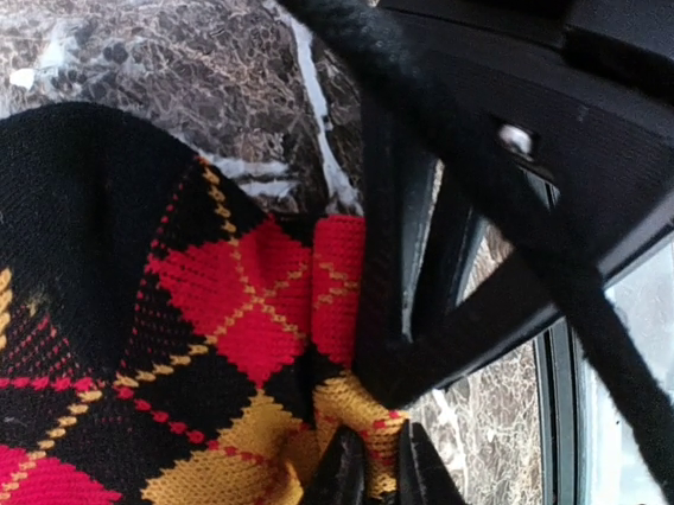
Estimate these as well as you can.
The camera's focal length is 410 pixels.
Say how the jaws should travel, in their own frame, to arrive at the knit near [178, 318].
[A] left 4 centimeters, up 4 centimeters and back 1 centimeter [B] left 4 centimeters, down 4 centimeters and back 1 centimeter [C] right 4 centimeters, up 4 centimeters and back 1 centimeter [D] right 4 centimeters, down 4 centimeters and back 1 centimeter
[A]
